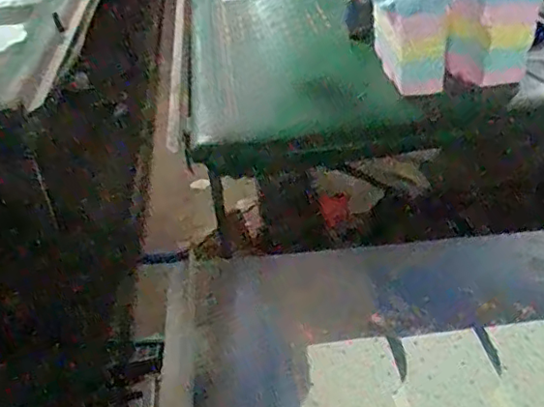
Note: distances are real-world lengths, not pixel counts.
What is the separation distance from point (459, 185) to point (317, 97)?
1.914ft

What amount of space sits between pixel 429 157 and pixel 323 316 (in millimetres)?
1162

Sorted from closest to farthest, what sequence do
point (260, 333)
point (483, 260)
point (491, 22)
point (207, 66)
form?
point (260, 333) < point (483, 260) < point (491, 22) < point (207, 66)

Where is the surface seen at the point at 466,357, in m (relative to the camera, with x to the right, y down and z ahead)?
(0.249, 0.198, 0.724)

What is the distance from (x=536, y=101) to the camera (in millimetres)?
1729

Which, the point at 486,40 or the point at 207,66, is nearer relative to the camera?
the point at 486,40

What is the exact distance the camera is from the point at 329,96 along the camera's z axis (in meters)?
1.71

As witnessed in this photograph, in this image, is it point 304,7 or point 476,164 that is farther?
point 304,7

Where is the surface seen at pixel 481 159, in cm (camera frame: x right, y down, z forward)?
(67.3, -13.9, 183.6)

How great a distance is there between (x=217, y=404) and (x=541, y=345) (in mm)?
426

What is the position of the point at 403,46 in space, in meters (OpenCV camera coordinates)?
(0.371, -0.441, 1.636)

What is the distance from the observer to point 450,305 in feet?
2.61

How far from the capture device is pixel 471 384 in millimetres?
691

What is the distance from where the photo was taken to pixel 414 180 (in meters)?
1.89

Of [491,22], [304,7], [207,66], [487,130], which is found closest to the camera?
[491,22]

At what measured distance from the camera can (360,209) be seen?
1998 mm

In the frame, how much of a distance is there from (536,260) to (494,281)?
3.79 inches

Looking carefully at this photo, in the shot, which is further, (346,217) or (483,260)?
(346,217)

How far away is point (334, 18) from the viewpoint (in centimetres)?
246.1

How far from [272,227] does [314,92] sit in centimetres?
59.3

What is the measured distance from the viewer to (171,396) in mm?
723

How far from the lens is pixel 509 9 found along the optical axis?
1555mm

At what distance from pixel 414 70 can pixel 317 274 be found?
38.89 inches
